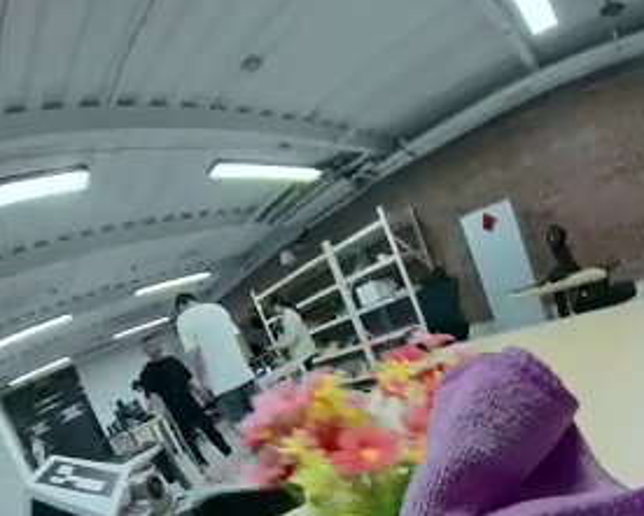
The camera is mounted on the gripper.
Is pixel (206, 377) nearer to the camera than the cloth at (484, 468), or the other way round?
The cloth at (484, 468) is in front.
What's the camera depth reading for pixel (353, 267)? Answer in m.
I'd estimate 5.40 meters.
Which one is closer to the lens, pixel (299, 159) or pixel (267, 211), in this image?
The closer one is pixel (299, 159).
